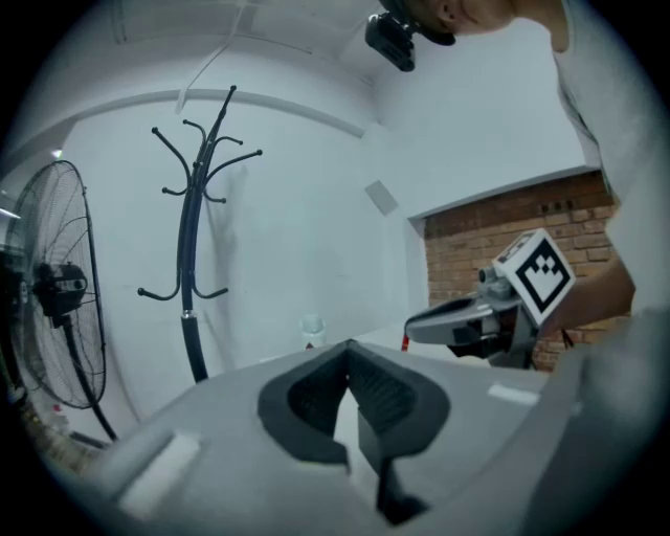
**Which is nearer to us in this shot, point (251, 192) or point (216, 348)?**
Closer: point (216, 348)

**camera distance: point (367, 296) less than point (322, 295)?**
No.

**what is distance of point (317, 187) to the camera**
802 mm.

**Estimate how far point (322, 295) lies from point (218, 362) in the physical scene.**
approx 566 mm

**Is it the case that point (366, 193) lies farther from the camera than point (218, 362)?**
Yes.

